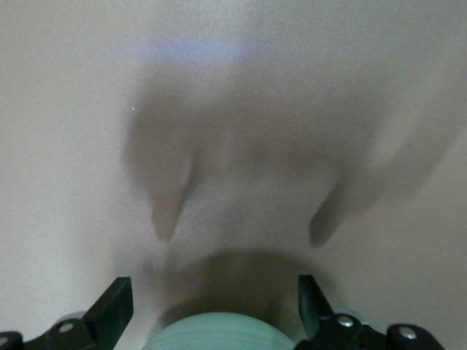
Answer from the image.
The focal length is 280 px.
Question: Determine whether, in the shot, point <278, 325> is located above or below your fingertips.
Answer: below

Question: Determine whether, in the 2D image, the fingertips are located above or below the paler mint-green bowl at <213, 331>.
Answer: above

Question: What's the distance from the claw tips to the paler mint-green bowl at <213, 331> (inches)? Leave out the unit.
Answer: 1.1

